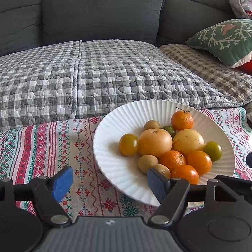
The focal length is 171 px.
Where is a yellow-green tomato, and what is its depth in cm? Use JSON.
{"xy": [128, 144], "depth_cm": 22.8}
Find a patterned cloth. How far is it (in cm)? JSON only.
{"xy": [1, 157], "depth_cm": 25.3}
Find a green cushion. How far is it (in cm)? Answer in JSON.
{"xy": [238, 38], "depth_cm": 35.8}
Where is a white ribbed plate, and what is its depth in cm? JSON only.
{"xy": [108, 143], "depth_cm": 24.1}
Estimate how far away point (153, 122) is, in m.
0.264
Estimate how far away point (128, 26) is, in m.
0.666
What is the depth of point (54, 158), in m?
0.254
